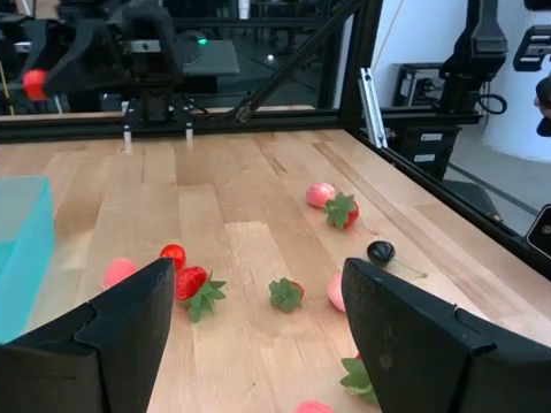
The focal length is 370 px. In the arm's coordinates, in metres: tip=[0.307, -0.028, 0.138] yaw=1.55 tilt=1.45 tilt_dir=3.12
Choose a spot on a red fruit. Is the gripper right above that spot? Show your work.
Red fruit: pixel (193, 275)
Where the gripper would land: below the image
Offset right in the image ≈ -0.036 m
Offset up in the image ≈ 0.149 m
Image right, in the arm's axes = (cos(yaw), sin(yaw)) = (cos(1.55), sin(1.55)) = (0.021, 1.000)
Image up, in the arm's axes = (-sin(yaw), cos(yaw)) = (-1.000, 0.021)
Move = offset right × image right + offset up × image up = -0.036 × (0.021, 1.000) + 0.149 × (-1.000, 0.021) = (-0.150, -0.033) m
New position = tip + move = (0.307, -0.028) + (-0.150, -0.033) = (0.157, -0.061) m
Length of the move = √((-0.150)² + (-0.033)²) = 0.154 m
Lined up (within 0.02 m)? 0.154 ≥ 0.02, so no
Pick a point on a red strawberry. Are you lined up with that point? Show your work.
Red strawberry: pixel (342, 207)
Where the gripper would land: below the image
Offset right in the image ≈ 0.113 m
Offset up in the image ≈ 0.265 m
Image right, in the arm's axes = (cos(yaw), sin(yaw)) = (cos(1.55), sin(1.55)) = (0.021, 1.000)
Image up, in the arm's axes = (-sin(yaw), cos(yaw)) = (-1.000, 0.021)
Move = offset right × image right + offset up × image up = 0.113 × (0.021, 1.000) + 0.265 × (-1.000, 0.021) = (-0.263, 0.119) m
New position = tip + move = (0.307, -0.028) + (-0.263, 0.119) = (0.044, 0.091) m
Length of the move = √((-0.263)² + 0.119²) = 0.289 m
Lined up (within 0.02 m)? 0.289 ≥ 0.02, so no
